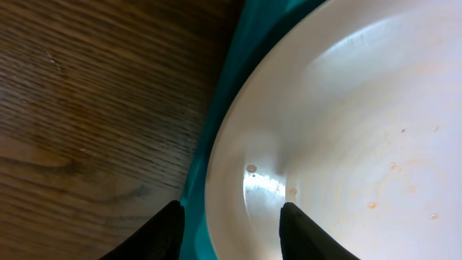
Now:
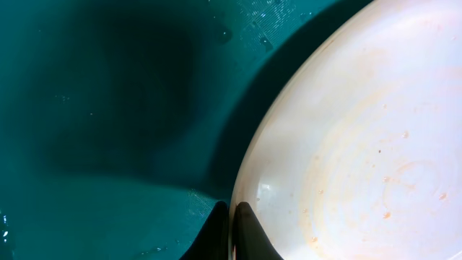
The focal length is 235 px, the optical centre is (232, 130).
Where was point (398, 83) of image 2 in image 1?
out of view
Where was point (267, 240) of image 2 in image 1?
on the gripper
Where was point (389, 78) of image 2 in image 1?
out of view
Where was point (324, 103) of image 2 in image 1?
out of view
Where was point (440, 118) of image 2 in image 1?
out of view
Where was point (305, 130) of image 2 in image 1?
out of view
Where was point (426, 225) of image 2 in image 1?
out of view
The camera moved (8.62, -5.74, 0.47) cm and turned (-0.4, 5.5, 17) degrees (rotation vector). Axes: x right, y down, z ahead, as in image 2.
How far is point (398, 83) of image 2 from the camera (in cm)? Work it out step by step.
Match in image 1: out of view, so can't triangulate
Estimated depth ~ 9.4 cm
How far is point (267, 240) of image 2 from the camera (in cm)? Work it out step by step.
Match in image 1: it moves with the camera, so can't triangulate
Estimated depth ~ 6.4 cm
